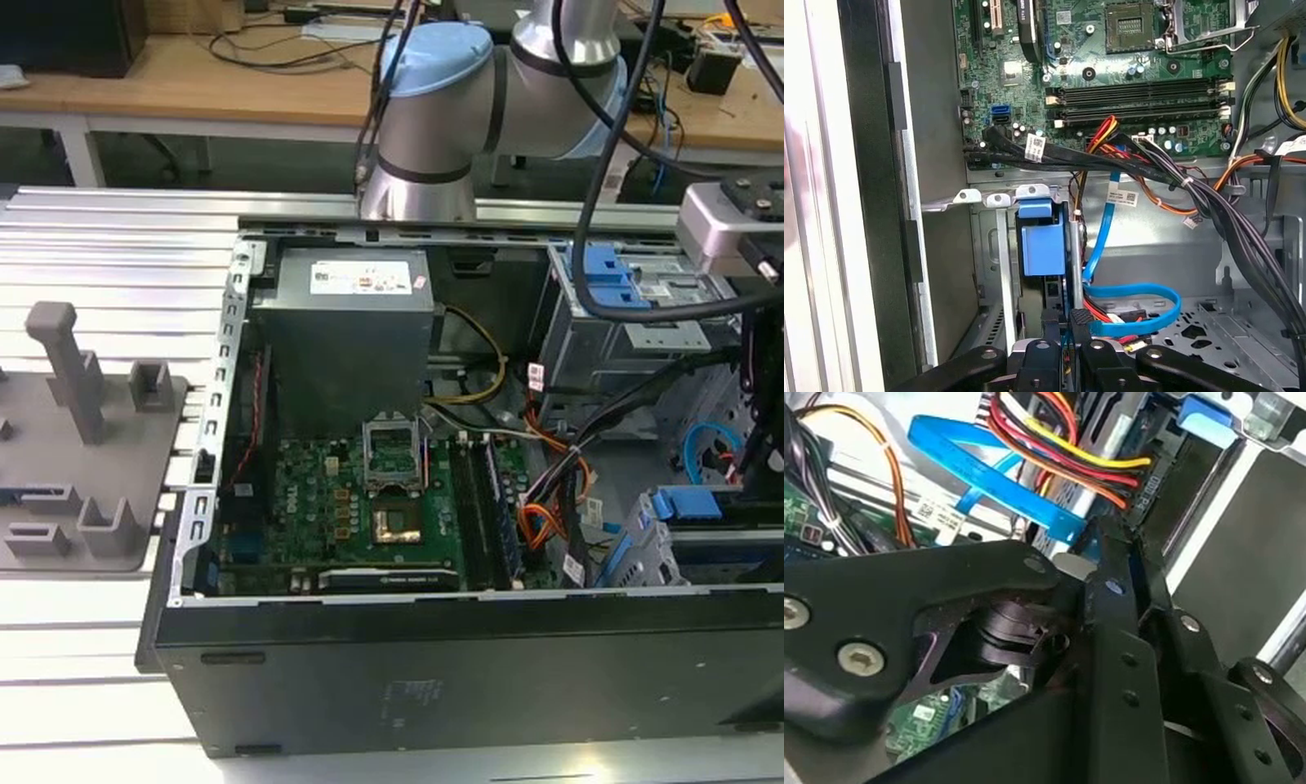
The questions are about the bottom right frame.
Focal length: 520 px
The range from the camera to the spot at [858, 433] is 292 mm.
Comparing how far the spot at [1244, 458] and the spot at [1066, 702] are from the camera, the farther is the spot at [1244, 458].
As the crow flies, the spot at [966, 696] to the spot at [858, 433] is 176 mm.
